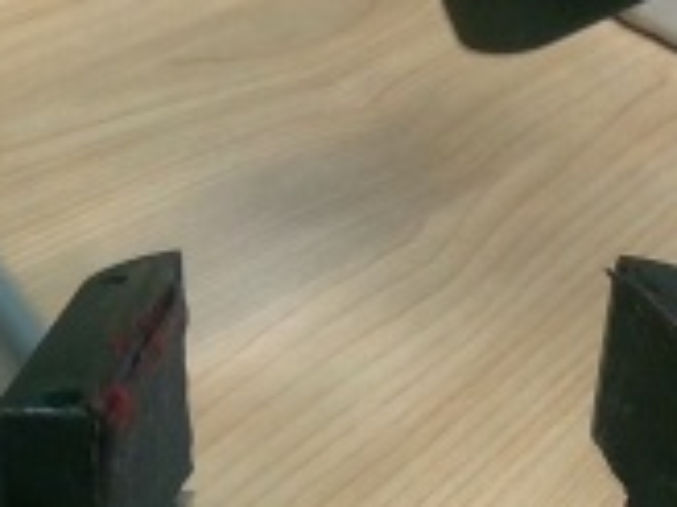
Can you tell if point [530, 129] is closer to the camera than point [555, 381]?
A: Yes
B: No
B
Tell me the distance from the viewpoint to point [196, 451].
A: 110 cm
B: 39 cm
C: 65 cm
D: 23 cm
D
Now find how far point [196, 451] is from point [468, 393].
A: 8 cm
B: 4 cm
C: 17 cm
A
